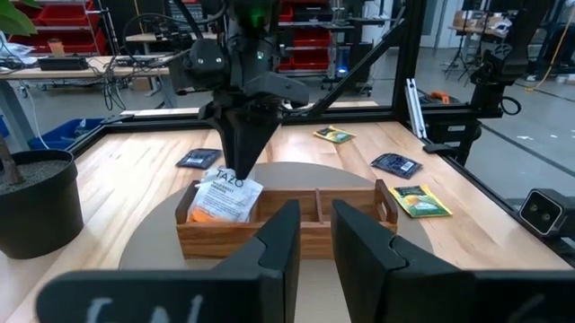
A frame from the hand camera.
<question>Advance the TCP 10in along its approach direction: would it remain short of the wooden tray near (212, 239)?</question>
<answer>No.</answer>
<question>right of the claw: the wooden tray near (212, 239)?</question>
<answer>No.</answer>
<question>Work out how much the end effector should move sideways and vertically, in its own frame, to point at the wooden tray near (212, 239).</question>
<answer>Left: 3.8in / down: 5.3in.</answer>
